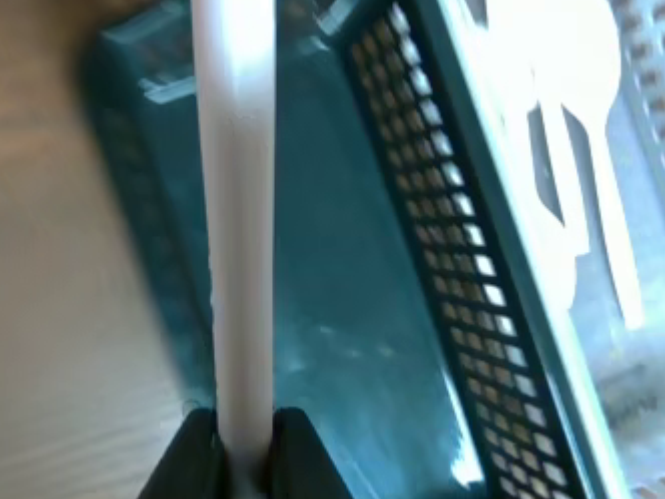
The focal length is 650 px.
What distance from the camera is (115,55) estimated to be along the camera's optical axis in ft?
0.931

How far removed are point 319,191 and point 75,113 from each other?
121mm

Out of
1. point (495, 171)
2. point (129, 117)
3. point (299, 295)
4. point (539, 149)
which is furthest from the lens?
point (539, 149)

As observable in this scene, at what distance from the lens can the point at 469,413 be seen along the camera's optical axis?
329 millimetres

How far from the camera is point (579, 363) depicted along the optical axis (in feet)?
0.857

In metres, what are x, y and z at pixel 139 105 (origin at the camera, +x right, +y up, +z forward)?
(-0.090, 0.067, 0.289)

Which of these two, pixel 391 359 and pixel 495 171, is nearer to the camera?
pixel 495 171

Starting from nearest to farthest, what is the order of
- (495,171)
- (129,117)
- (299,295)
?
1. (495,171)
2. (129,117)
3. (299,295)

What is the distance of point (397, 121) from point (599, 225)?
0.124 meters

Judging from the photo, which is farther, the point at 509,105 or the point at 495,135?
the point at 509,105

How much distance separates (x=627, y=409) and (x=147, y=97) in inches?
11.09

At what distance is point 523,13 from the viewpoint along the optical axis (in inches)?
12.94

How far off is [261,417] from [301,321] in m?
0.233

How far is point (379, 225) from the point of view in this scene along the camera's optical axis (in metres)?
0.320

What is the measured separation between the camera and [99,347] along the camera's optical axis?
0.963 feet

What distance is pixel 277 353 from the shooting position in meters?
0.312

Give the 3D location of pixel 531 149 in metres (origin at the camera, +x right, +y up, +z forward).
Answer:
(0.095, 0.049, 0.333)

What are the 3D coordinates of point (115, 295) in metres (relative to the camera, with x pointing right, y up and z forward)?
(-0.102, -0.022, 0.294)

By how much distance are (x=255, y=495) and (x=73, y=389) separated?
0.831 feet

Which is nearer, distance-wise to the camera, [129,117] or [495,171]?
[495,171]

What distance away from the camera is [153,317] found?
29.8 centimetres

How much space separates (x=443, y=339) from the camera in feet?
1.072

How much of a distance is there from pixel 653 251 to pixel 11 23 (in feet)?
1.091
